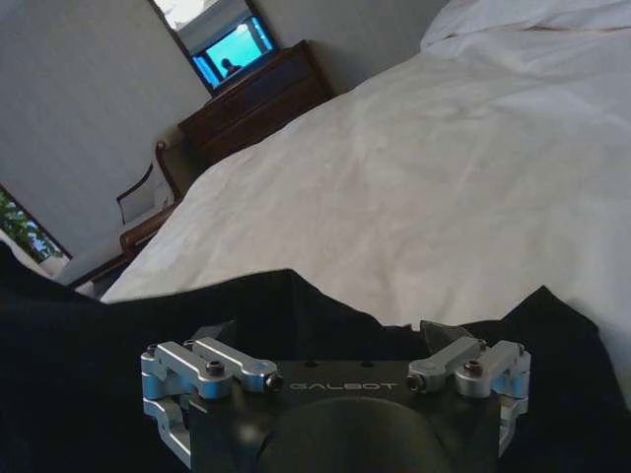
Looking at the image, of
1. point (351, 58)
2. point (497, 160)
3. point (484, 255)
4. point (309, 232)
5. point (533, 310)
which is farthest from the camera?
point (351, 58)

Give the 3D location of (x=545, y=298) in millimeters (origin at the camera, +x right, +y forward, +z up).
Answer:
(143, 234, -36)

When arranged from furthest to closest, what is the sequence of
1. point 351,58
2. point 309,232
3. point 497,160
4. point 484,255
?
point 351,58
point 309,232
point 497,160
point 484,255

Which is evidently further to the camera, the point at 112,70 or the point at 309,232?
the point at 112,70

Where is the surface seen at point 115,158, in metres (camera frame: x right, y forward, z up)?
(-1.822, 3.588, 0.761)

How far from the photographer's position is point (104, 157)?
3.587m

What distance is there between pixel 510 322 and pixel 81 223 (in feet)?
14.535

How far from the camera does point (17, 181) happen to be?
3.728 metres

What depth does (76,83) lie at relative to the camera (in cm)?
328.9

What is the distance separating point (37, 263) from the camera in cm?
471.1

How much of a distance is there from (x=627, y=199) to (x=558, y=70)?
316 mm

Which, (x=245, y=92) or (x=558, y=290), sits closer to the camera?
(x=558, y=290)

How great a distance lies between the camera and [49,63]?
322.1 centimetres

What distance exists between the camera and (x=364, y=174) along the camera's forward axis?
566 millimetres

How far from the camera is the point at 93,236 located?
3978mm

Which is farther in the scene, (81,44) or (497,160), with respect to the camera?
(81,44)

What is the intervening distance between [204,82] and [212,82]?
0.064 metres

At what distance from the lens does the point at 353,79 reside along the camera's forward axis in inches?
125.64

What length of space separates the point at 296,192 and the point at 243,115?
2427 millimetres

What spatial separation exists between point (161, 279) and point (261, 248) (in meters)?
0.236

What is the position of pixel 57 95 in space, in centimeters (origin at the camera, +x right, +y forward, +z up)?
(-221.0, 333.9, 126.2)

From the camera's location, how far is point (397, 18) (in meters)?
2.981

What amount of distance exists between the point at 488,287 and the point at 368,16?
3.246 metres
